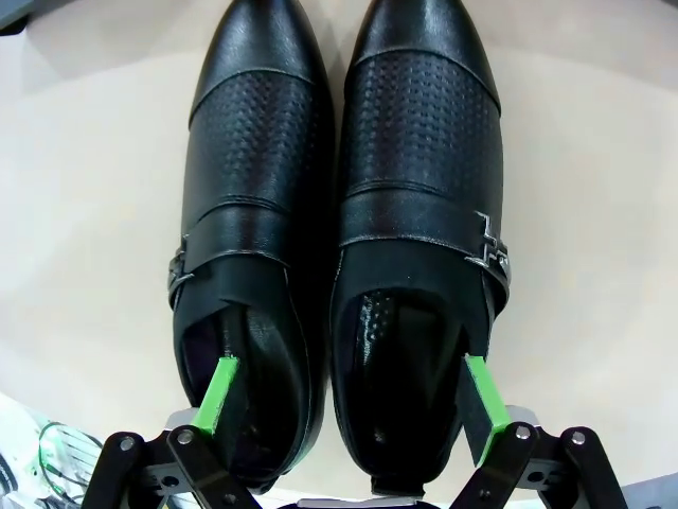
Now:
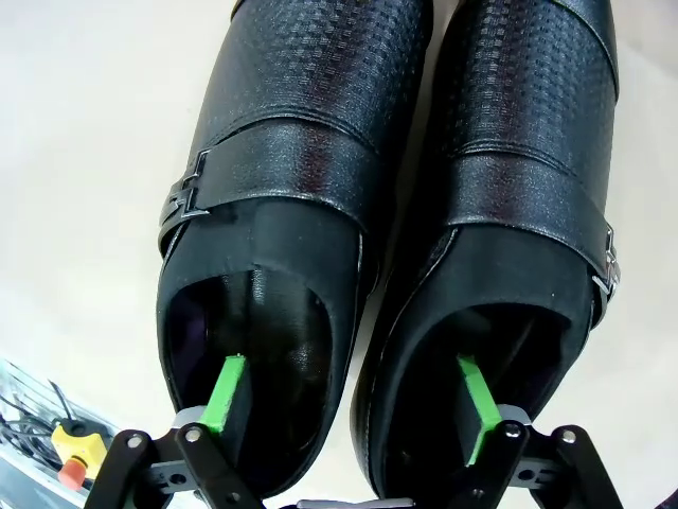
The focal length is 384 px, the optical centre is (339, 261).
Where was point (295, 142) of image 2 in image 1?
[234, 219]
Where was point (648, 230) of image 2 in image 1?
[577, 204]
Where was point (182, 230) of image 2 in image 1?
[181, 290]
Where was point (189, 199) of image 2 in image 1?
[180, 269]
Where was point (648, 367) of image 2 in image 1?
[624, 327]
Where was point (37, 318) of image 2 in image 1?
[89, 389]
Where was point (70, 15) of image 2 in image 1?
[70, 141]
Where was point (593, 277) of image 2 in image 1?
[466, 258]
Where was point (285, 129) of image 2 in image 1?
[227, 212]
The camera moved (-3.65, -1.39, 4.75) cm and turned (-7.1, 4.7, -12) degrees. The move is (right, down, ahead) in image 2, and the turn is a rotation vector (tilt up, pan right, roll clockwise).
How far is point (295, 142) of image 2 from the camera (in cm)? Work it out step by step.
Match in image 1: (234, 219)
Lens distortion: small
Without the rotation = (234, 219) rotated by (7.1, -4.7, 12) degrees = (213, 143)
Disparity in x = 213 - 295 = -82 px
Pixels from centre = 213 - 339 = -126 px
Depth = (focal length * move right - pixels from centre * move ahead) / disparity = (384 * (-3.65) - (-126) * 4.75) / (-82) = (-1401.6 - (-598.5)) / (-82) = -803.1 / (-82) = 9.8 cm
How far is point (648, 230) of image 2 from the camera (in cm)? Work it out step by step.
Match in image 1: (577, 204)
Lens distortion: too large to triangulate
Depth ≈ 16.6 cm
